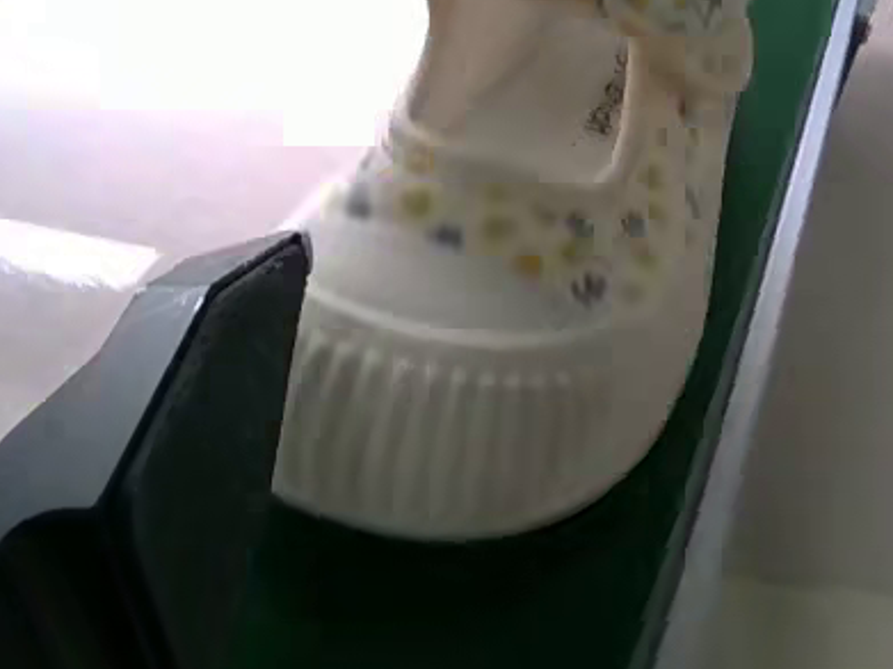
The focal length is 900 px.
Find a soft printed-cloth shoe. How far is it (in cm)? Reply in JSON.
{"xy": [505, 300], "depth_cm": 13.0}
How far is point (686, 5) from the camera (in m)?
0.144
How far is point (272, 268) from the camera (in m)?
0.091
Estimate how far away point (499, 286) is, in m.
0.131
